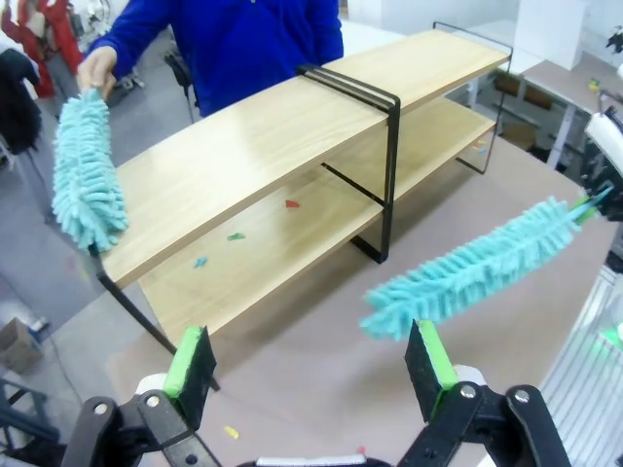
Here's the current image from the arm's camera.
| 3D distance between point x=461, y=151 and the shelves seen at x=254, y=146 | 46.0 centimetres |
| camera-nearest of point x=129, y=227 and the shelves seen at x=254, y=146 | Point x=129, y=227 |
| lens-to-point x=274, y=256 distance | 54.7 centimetres |
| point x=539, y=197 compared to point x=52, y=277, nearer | Point x=539, y=197 |
